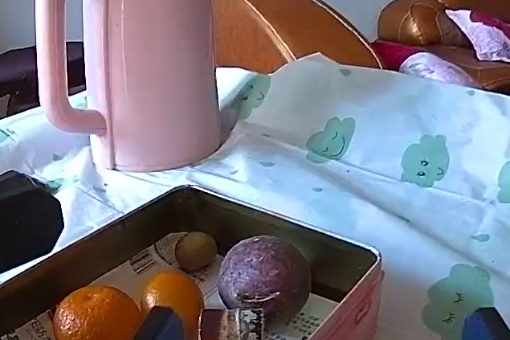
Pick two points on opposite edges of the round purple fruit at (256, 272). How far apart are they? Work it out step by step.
Real size ≈ 4.9 cm
Edge pixels: (223, 258), (308, 295)
Size in the image = √((308 - 223)² + (295 - 258)²) = 93 px
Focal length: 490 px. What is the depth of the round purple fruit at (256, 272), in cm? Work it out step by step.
Depth = focal length · real size / size in the image = 490 · 4.9 / 93 = 25.8 cm
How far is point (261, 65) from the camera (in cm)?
136.4
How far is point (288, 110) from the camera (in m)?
0.514
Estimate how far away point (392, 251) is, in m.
0.334
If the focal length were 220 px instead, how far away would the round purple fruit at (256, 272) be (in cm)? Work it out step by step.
Depth = focal length · real size / size in the image = 220 · 4.9 / 93 = 11.6 cm
